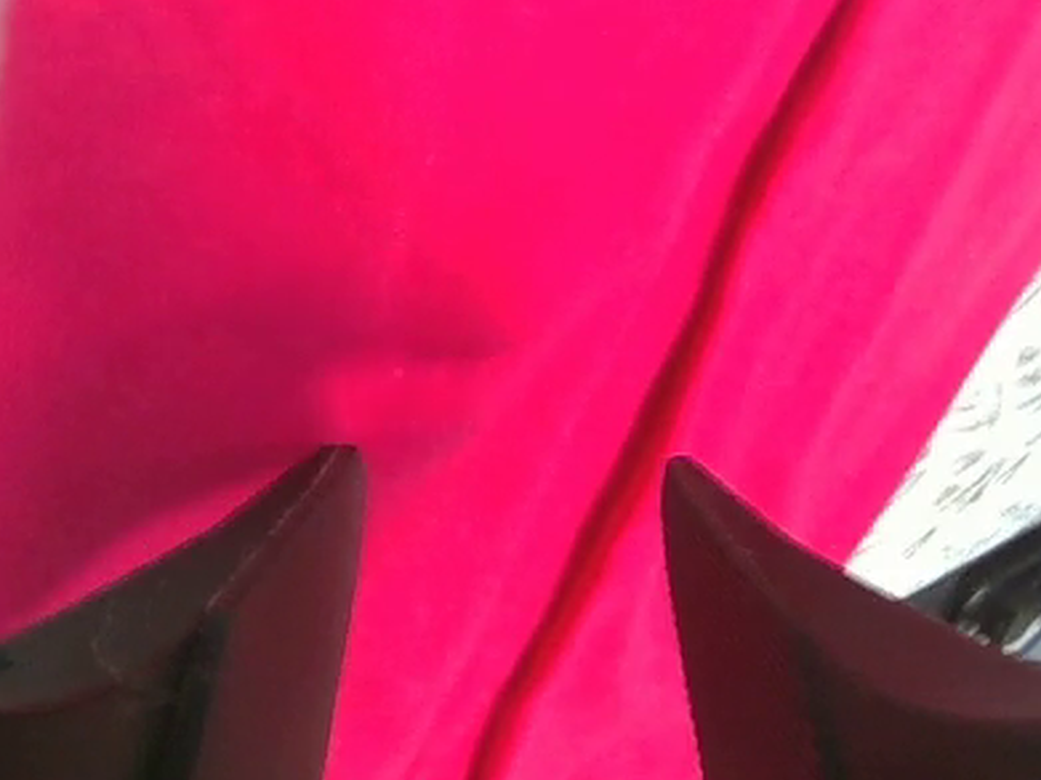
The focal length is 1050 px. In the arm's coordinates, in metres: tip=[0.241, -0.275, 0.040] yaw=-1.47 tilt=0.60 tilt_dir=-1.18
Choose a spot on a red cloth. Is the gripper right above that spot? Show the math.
Red cloth: pixel (552, 94)
Spot straight below the gripper: (427, 385)
Gap right in the picture ≈ 0.022 m
Gap up in the picture ≈ 0.044 m
Picture right, in the arm's axes = (cos(yaw), sin(yaw)) = (cos(-1.47), sin(-1.47)) = (0.101, -0.995)
Picture up, in the arm's axes = (-sin(yaw), cos(yaw)) = (0.995, 0.101)
Move = gap right × picture right + gap up × picture up = 0.022 × (0.101, -0.995) + 0.044 × (0.995, 0.101) = (0.046, -0.017) m
Target = tip + move = (0.241, -0.275) + (0.046, -0.017) = (0.287, -0.292) m
Length of the move = √(0.046² + (-0.017)²) = 0.049 m
Lined up (within 0.02 m)? 0.049 ≥ 0.02, so no
